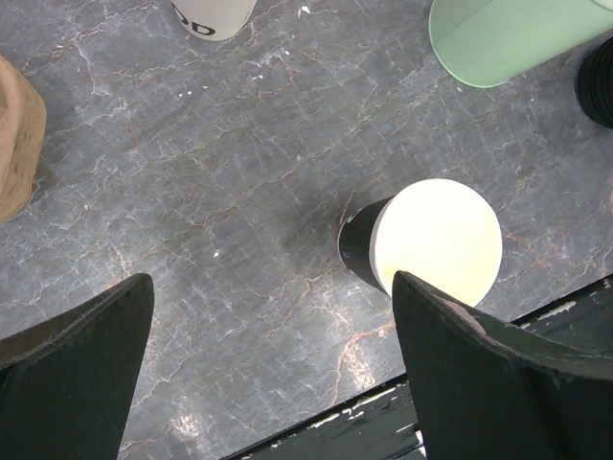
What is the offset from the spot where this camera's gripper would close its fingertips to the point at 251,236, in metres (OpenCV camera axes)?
(-0.033, -0.014, 0.193)

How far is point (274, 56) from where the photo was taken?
34.7cm

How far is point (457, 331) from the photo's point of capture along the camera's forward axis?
97 millimetres

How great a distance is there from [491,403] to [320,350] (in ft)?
0.94

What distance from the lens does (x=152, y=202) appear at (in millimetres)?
321

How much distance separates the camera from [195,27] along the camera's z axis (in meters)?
0.31

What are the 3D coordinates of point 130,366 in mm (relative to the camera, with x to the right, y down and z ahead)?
(-53, 41, 120)

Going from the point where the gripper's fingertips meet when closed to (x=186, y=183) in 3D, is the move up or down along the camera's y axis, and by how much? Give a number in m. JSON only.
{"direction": "up", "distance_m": 0.057}

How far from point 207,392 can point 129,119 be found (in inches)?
8.98

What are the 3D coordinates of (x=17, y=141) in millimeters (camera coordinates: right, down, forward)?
(-168, -51, 227)

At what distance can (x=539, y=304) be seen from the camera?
1.370ft

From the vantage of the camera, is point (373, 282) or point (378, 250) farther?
point (373, 282)

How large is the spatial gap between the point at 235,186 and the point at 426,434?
0.26 metres

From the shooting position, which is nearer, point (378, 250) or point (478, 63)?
point (378, 250)

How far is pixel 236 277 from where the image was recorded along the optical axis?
1.110ft

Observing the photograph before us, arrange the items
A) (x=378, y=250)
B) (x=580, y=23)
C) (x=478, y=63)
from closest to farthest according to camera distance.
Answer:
(x=378, y=250), (x=580, y=23), (x=478, y=63)

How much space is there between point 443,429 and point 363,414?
286mm

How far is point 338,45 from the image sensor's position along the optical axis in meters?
0.36

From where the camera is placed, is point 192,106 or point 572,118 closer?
point 192,106

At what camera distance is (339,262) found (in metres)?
0.36

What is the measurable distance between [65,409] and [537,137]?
452mm

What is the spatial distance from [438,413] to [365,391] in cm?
27.9

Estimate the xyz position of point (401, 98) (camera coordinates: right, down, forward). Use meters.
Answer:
(0.085, -0.118, 0.379)

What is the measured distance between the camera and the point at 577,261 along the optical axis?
0.43 metres

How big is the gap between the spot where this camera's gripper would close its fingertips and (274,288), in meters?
0.20

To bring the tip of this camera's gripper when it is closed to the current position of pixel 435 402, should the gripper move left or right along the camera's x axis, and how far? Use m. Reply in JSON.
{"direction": "right", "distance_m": 0.047}

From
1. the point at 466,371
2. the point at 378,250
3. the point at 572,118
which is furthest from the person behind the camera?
the point at 572,118
